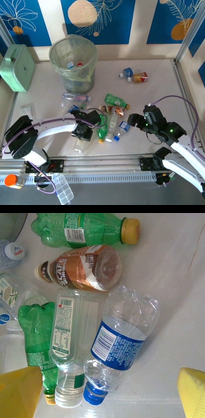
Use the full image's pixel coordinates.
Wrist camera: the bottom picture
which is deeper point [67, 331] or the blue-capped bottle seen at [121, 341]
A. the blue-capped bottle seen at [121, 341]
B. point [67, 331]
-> B. point [67, 331]
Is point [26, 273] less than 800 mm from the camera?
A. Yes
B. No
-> A. Yes
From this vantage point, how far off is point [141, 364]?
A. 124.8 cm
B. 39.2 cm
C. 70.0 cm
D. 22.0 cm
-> D. 22.0 cm
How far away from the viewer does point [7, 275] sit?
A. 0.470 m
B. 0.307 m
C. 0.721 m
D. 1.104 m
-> B. 0.307 m
